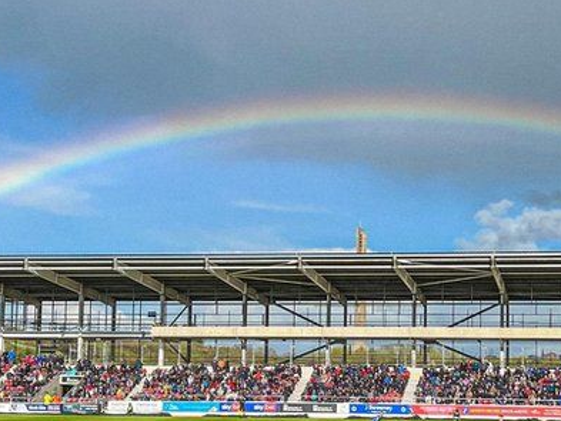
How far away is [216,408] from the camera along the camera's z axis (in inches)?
2990

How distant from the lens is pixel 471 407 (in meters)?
69.9

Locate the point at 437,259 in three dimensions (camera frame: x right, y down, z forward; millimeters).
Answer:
(13514, 4201, 77581)

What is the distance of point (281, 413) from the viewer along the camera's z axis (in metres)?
74.4

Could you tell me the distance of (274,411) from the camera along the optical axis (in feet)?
246

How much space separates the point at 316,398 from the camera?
77.6 meters

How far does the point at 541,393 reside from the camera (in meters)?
73.3

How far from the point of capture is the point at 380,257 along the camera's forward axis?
7827 cm

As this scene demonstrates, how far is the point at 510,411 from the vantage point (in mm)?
69089

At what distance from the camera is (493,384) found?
75609 mm
